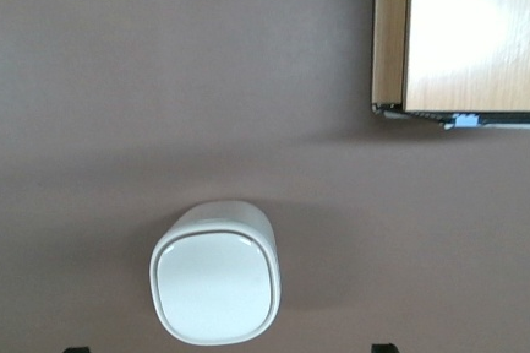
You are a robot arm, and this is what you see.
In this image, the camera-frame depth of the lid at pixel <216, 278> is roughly 0.483 m.
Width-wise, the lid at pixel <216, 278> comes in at 0.127 m.
